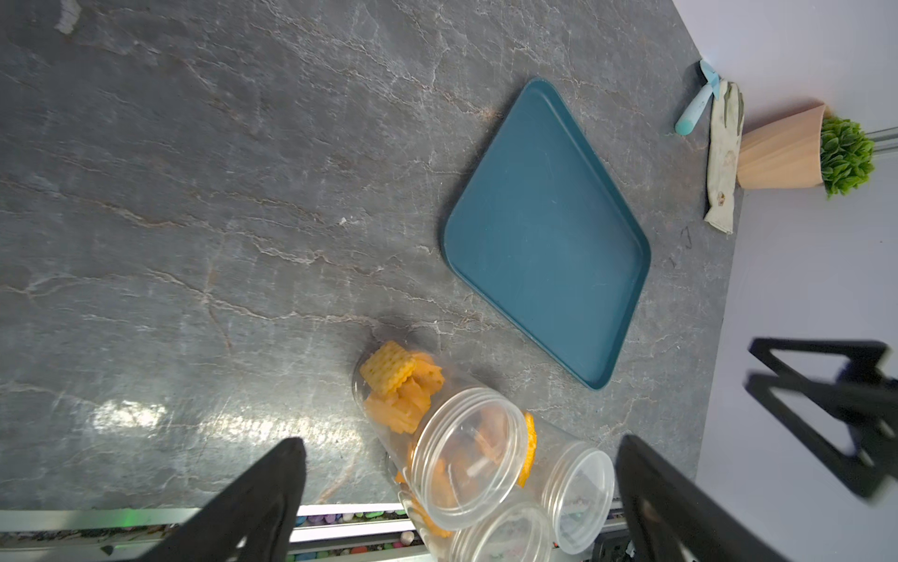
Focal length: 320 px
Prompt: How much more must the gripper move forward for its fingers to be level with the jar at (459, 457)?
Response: Approx. 3.5 centimeters

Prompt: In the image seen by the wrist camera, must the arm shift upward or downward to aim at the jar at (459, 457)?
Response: Down

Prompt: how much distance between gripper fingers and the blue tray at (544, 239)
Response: Approx. 28.2 centimeters

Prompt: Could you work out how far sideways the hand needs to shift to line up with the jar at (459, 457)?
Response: Right by 0.3 centimeters

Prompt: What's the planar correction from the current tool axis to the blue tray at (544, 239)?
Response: Right by 10.0 centimeters, down by 3.3 centimeters

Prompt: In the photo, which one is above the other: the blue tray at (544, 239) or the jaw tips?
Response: The blue tray at (544, 239)

